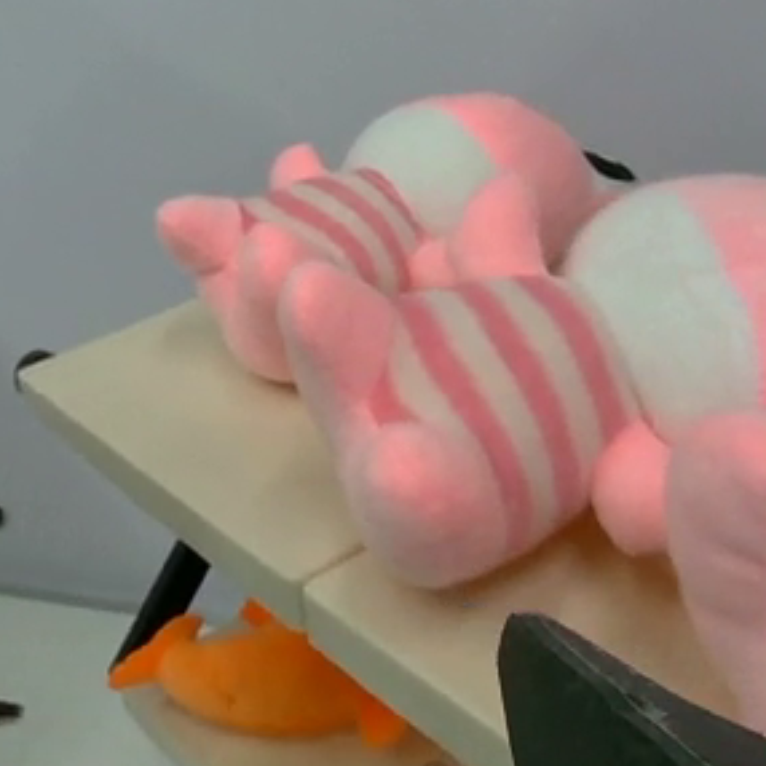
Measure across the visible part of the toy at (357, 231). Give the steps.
Real size: about 16.1 cm
Opposite edges: (204, 302), (569, 134)
Size in pixels = sqrt((569 - 204)^2 + (302 - 134)^2) = 402 px
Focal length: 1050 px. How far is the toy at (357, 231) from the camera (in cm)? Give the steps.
Depth = focal length * real size / size in pixels = 1050 * 16.1 / 402 = 42.1 cm
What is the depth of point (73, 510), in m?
1.037
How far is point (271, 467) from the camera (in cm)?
36.9
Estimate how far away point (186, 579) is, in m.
0.615
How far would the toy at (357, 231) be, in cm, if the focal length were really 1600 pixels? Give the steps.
Depth = focal length * real size / size in pixels = 1600 * 16.1 / 402 = 64.1 cm
